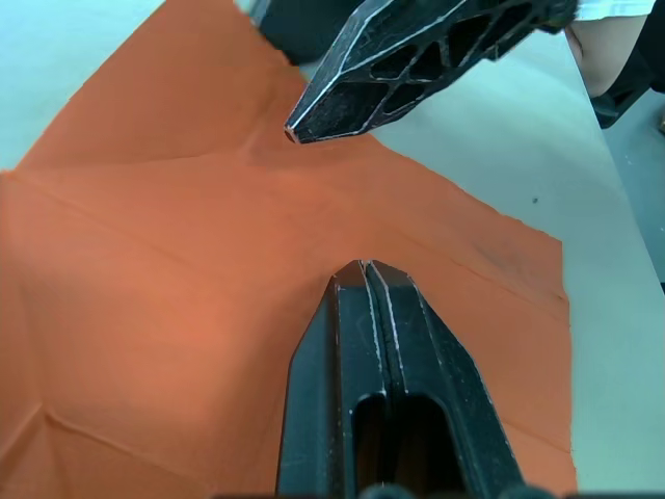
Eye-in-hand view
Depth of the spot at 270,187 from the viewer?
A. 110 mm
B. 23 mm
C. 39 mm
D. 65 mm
A. 110 mm
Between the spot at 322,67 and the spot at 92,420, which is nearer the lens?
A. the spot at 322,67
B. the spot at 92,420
B. the spot at 92,420
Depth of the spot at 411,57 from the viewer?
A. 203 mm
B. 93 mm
B. 93 mm
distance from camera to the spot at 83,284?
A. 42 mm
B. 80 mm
B. 80 mm
